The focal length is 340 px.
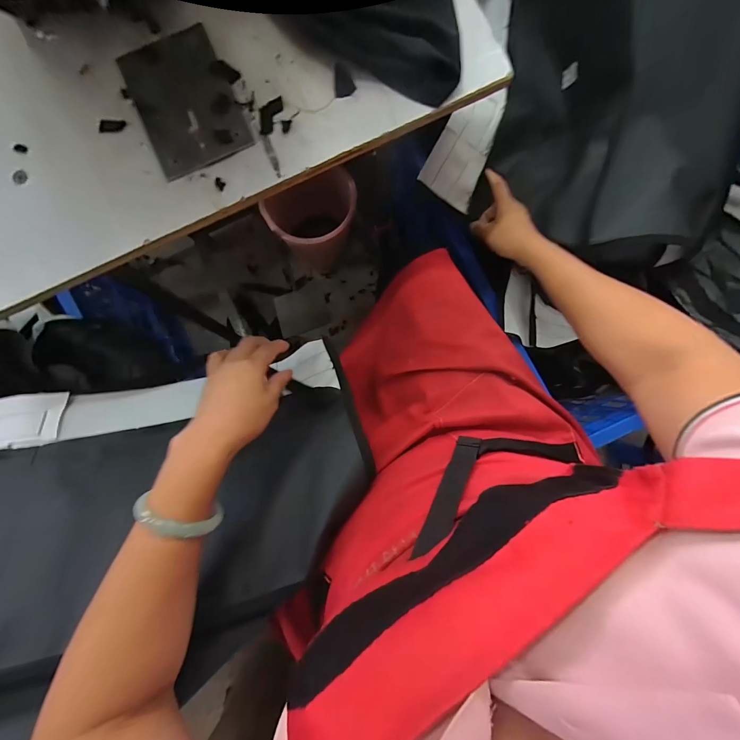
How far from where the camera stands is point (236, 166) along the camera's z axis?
0.33m

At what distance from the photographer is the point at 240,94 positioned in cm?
33.2

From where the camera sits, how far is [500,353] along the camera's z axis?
0.43 meters

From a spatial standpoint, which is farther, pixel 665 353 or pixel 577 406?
pixel 577 406

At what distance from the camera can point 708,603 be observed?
5.67 inches

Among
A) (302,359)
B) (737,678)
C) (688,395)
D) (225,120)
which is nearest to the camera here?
(737,678)

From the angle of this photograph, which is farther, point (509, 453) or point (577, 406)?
point (577, 406)

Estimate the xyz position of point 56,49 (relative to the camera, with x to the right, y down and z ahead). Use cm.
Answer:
(-31.8, -32.5, 34.0)

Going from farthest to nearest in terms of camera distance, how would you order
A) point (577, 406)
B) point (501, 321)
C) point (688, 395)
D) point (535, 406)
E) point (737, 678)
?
point (577, 406) → point (501, 321) → point (535, 406) → point (688, 395) → point (737, 678)

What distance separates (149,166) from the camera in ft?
1.08

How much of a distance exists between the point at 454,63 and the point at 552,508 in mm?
396

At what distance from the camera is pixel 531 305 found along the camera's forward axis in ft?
1.94

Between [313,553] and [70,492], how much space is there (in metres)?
0.28

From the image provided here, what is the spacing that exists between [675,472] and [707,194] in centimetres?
56.4

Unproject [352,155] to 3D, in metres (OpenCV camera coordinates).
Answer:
(-0.017, -0.210, 0.329)

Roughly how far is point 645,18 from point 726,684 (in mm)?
658

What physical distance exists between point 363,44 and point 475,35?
11.0cm

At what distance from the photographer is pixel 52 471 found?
37.7 cm

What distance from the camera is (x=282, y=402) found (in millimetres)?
422

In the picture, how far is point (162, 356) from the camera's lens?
526mm

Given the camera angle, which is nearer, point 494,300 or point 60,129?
point 60,129

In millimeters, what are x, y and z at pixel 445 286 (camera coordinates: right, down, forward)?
(105, -116, 471)

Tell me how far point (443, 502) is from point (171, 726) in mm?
259
